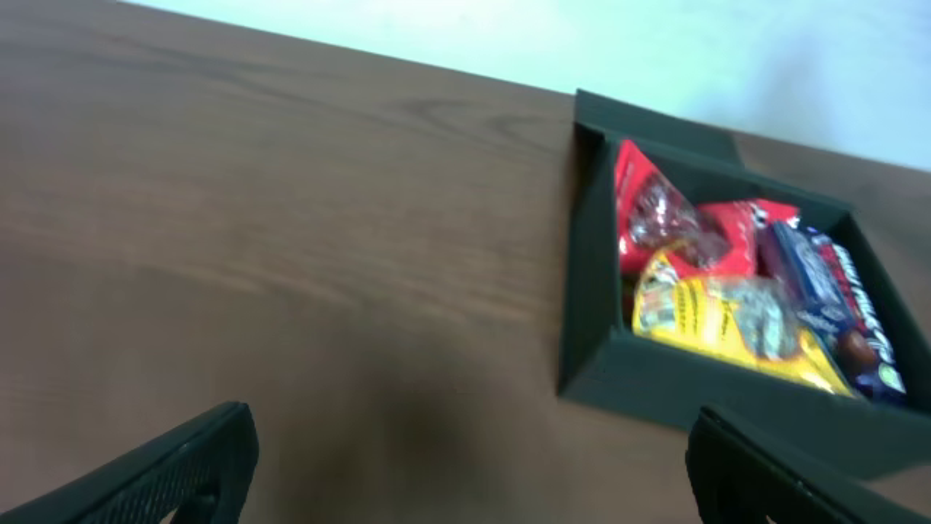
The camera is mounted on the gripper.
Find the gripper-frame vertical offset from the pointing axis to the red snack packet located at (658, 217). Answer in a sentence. In the gripper's frame, the vertical correction needed to align with the red snack packet located at (658, 217) is 4.5 centimeters down.
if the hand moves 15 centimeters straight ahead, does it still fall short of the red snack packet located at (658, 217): Yes
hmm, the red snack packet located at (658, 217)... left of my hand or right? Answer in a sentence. The side of the gripper that the red snack packet located at (658, 217) is on is the right.
